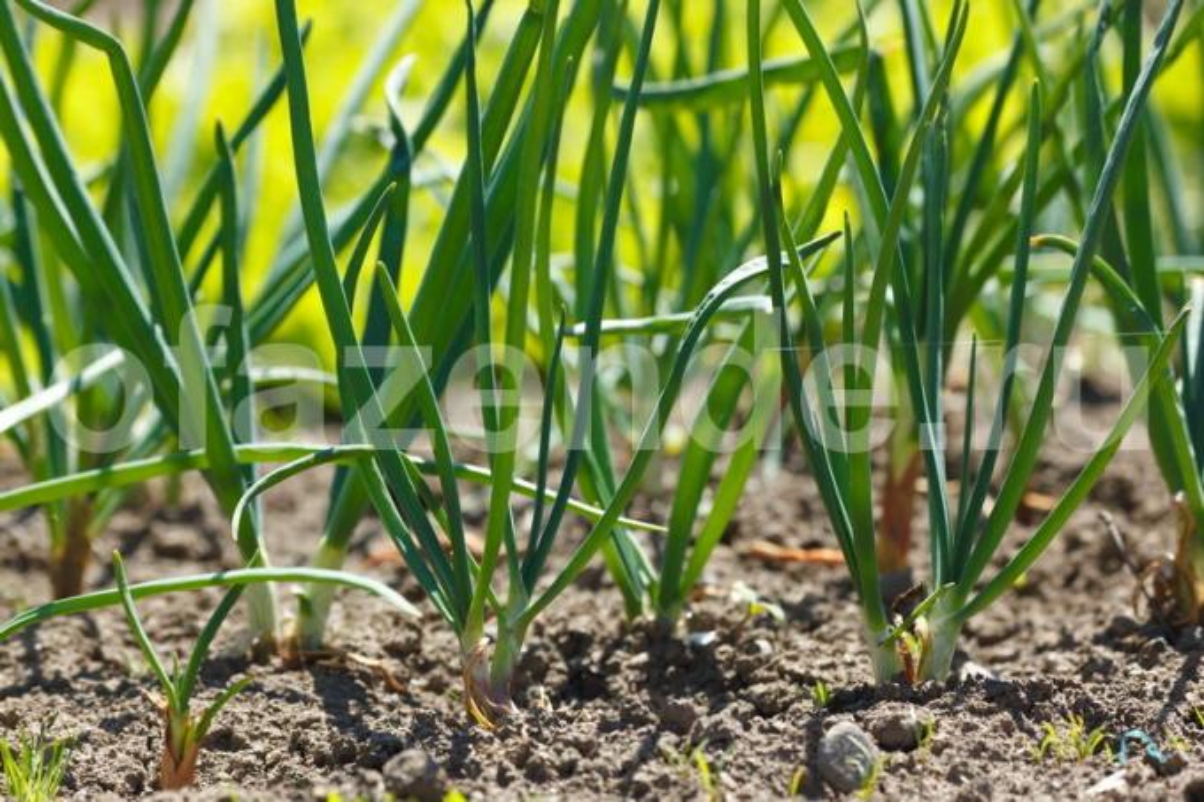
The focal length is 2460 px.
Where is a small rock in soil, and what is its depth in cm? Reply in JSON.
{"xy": [847, 756], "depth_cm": 83.6}
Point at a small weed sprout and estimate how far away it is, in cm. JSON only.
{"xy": [1070, 740], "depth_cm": 85.9}
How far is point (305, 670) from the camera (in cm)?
98.9
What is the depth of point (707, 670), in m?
0.982
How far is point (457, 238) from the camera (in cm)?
93.5
